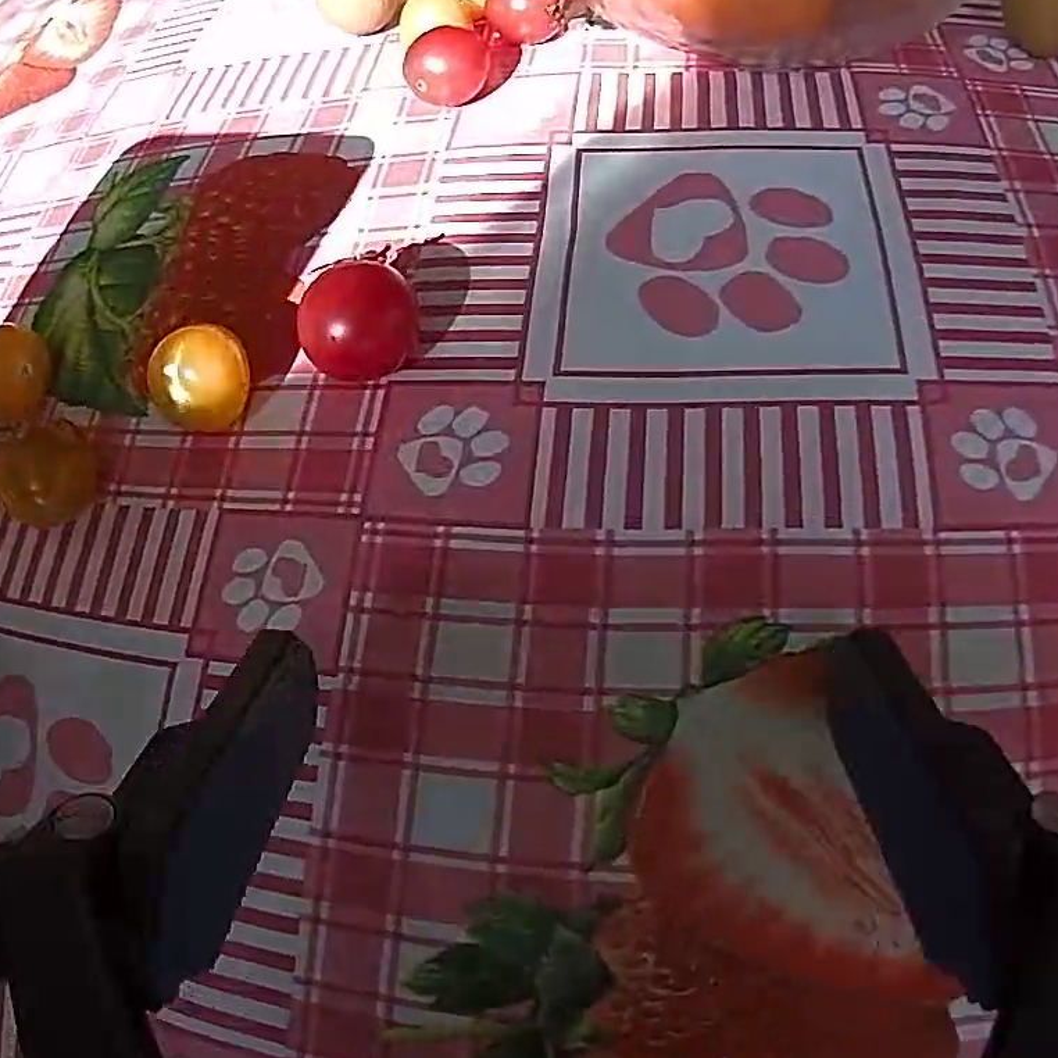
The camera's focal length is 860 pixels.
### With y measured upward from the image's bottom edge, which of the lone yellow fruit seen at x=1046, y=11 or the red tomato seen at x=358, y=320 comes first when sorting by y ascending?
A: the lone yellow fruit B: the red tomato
B

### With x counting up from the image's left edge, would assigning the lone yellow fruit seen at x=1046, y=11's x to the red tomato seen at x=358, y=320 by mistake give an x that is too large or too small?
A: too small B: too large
B

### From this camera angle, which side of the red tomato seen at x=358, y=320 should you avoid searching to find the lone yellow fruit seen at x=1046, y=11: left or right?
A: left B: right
A

